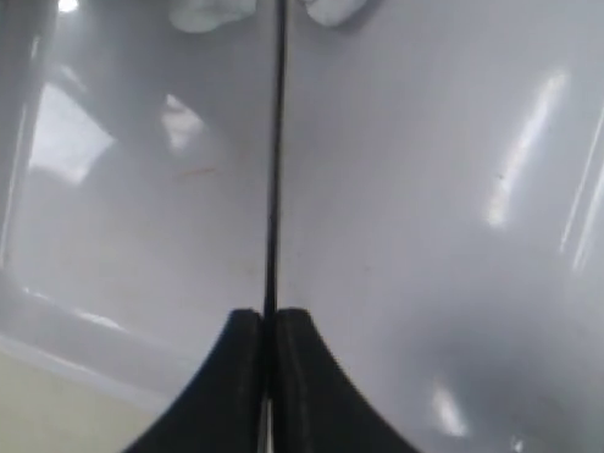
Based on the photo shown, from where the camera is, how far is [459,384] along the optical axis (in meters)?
0.164

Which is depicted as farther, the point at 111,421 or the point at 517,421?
the point at 111,421

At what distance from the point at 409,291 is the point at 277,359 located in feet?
0.242

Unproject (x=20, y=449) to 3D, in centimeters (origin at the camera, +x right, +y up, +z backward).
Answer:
(-9.6, -7.6, -20.7)

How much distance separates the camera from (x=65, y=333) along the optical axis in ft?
0.634

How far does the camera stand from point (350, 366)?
0.561 feet

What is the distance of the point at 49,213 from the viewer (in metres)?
0.191

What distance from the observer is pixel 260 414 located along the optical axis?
95 mm

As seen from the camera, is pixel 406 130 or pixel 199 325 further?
pixel 199 325

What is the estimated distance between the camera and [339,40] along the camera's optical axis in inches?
6.29

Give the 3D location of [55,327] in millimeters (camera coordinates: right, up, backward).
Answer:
(-80, -33, -194)

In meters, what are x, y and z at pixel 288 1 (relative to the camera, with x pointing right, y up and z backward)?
(-0.004, 0.061, -0.162)

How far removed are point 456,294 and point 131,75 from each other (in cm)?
11.3

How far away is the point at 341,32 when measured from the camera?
15.9 cm

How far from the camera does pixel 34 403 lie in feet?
0.666

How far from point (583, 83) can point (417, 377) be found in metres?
0.085

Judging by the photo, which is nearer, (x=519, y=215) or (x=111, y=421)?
(x=519, y=215)

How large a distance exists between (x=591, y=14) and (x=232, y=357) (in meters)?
0.117

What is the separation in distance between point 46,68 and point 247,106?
6.9cm

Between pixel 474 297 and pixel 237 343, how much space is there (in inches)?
3.20

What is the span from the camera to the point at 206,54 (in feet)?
0.558
